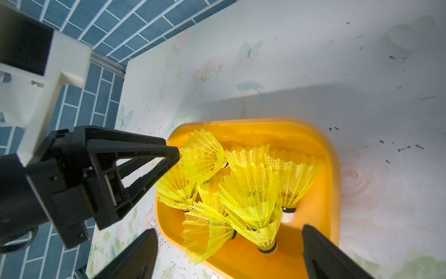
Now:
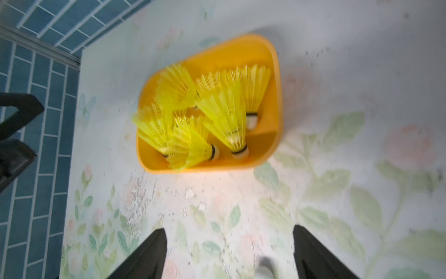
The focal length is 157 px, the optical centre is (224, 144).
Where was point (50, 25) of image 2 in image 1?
[103, 40]
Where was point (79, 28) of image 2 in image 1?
[126, 43]
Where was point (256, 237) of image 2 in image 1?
out of view
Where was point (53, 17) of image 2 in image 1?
[105, 33]
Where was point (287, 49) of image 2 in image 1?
[351, 127]
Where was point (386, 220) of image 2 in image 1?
out of view
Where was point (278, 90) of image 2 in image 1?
[334, 220]
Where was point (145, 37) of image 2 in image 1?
[183, 62]
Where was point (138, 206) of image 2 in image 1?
hidden
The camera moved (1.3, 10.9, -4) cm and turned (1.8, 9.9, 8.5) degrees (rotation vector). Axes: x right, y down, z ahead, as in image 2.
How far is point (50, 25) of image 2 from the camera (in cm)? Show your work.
Same point in image 1: (103, 40)
Lens distortion: small, but non-square pixels can throw off triangulation
Depth ≈ 49.8 cm
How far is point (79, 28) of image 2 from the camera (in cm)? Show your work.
Same point in image 1: (126, 43)
Lens distortion: small, but non-square pixels can throw off triangulation
Depth ≈ 51.0 cm
